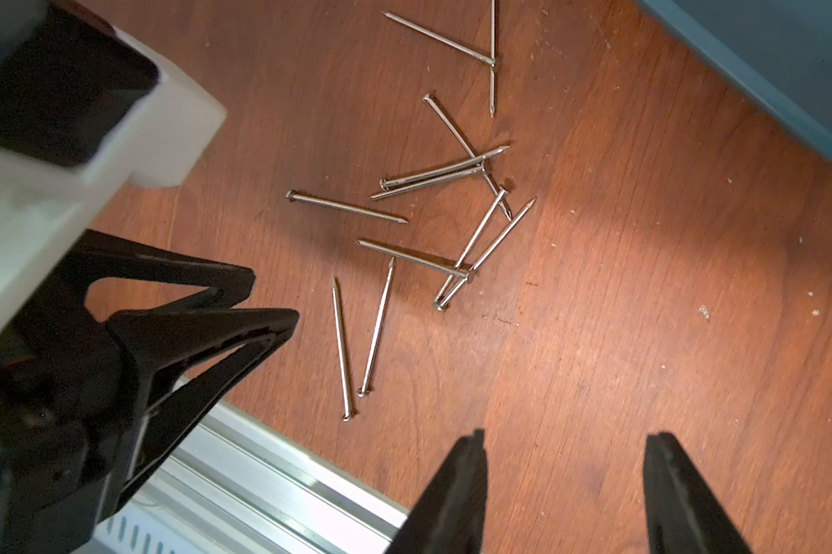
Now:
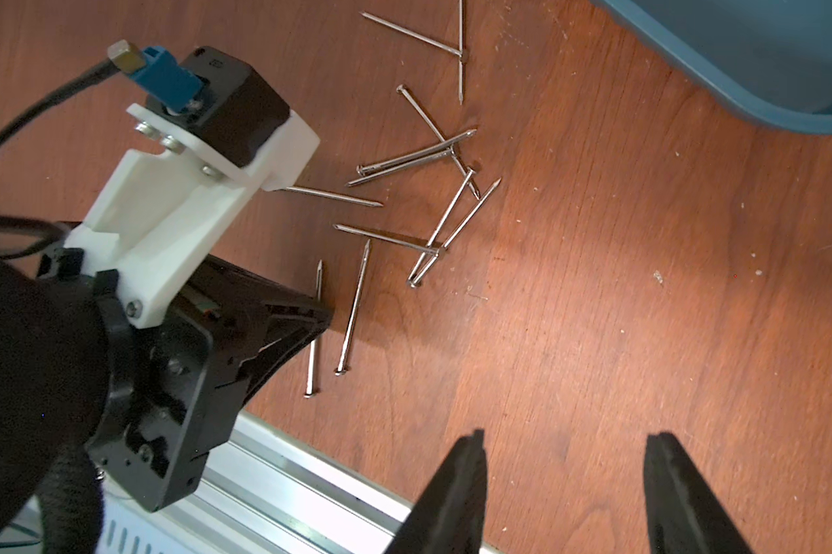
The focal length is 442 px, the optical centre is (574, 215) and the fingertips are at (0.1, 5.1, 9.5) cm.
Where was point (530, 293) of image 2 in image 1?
[564, 321]
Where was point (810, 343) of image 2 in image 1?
out of view
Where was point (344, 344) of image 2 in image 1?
[367, 364]
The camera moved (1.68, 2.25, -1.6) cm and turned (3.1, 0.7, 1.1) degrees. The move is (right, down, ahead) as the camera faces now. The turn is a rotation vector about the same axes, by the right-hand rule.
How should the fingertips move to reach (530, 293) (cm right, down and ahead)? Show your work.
In image 1: (564, 321)
Lens distortion: small
Corrected for the turn = (564, 321) rotated by (-3.1, -0.7, -1.1) degrees = (561, 347)
Parallax in y = 347 - 293 = 54 px
Pixels from centre = 347 - 215 = 132 px
Depth = (focal length · move down - pixels from centre · move ahead) / parallax = (442 · 2.25 - 132 · (-1.6)) / 54 = (994.5 - (-211.2)) / 54 = 1205.7 / 54 = 22.3 cm
Right of the camera ≈ -2.2 cm
Down from the camera ≈ 3.7 cm
Offset = (right, down, depth) - fingertips = (-2.2, 3.7, 22.3) - (0.1, 5.1, 9.5) = (-2.3, -1.4, 12.8) cm
Between the fingers? no
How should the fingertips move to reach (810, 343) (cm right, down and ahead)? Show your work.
In image 1: out of view, so can't triangulate
Estimated depth ≈ 20.0 cm
Right of the camera ≈ 10.7 cm
Down from the camera ≈ 5.4 cm
Offset = (right, down, depth) - fingertips = (10.7, 5.4, 20.0) - (0.1, 5.1, 9.5) = (10.6, 0.3, 10.5) cm
Between the fingers? no
